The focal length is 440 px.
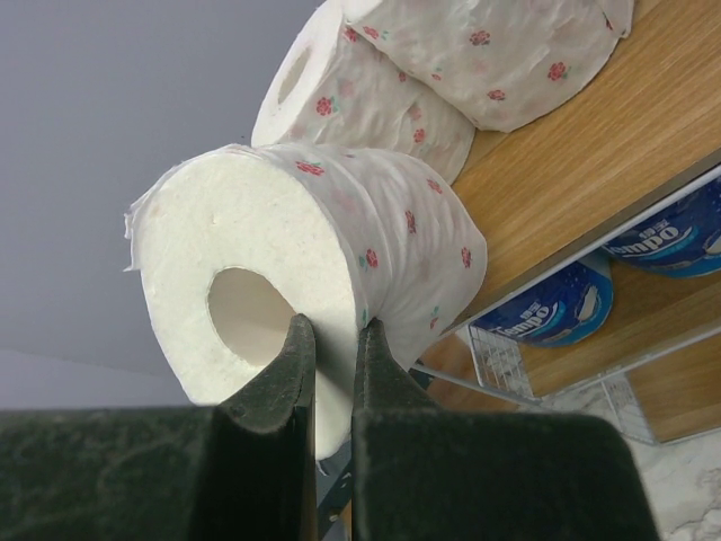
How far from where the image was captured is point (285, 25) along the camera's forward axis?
43.4 cm

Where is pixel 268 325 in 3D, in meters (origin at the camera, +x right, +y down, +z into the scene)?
(-0.036, 0.020, 0.170)

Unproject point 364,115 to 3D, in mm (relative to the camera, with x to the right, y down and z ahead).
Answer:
(1, -91, 257)

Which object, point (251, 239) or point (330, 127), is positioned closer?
point (251, 239)

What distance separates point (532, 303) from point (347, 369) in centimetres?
24.5

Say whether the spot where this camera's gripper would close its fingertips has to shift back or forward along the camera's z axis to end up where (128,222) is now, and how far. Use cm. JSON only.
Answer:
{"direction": "forward", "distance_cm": 2.5}

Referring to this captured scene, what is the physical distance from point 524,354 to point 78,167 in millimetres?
560

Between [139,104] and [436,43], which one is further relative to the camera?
[139,104]

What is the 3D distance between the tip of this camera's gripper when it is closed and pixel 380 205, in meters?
0.04

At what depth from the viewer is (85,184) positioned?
0.56 meters

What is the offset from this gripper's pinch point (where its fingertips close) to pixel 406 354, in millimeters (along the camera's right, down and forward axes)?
(23, 12, 22)

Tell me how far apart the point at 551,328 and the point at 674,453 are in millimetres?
306

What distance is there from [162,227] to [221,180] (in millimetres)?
37

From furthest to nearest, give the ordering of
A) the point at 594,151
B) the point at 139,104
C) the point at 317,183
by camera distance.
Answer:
the point at 139,104, the point at 594,151, the point at 317,183

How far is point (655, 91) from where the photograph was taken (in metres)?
0.20

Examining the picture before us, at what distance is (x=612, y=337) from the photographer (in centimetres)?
34.3

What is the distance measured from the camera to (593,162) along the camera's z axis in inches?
8.58

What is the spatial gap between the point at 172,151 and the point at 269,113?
0.968 feet

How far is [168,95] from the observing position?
48.4cm

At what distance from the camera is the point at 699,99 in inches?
7.32

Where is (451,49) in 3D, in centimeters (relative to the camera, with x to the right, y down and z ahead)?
(4.4, -11.3, 22.2)

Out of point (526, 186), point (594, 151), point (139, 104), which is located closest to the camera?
point (594, 151)

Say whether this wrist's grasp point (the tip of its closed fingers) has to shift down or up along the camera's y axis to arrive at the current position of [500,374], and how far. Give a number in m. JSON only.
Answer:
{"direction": "down", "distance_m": 0.144}

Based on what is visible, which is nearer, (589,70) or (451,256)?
(451,256)

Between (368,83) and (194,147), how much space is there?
0.35 m

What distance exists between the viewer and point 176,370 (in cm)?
18.4

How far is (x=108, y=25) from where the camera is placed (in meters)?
0.43
